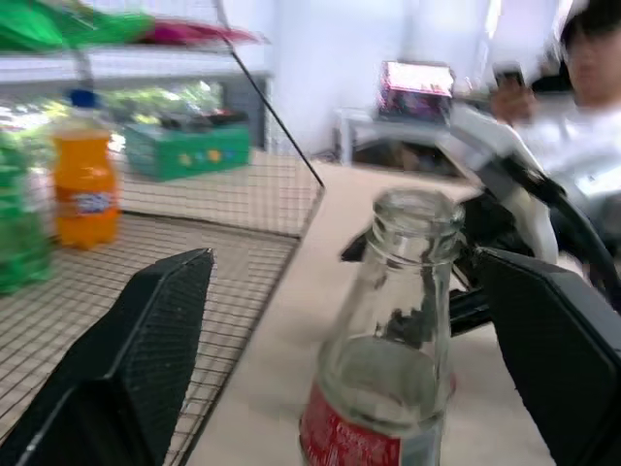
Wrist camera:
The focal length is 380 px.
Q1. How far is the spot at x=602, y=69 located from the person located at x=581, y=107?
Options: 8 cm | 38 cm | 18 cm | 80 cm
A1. 8 cm

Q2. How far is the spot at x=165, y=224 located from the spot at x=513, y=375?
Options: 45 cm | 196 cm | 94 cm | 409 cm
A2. 45 cm

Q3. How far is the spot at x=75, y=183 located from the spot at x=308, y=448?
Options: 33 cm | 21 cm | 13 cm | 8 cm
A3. 33 cm

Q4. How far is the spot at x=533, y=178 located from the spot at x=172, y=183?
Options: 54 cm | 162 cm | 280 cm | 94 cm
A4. 54 cm

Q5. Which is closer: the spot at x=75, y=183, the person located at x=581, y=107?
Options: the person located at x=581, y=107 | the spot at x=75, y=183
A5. the spot at x=75, y=183

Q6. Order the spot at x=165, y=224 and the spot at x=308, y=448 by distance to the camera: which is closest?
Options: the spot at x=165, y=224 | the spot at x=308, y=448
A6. the spot at x=308, y=448

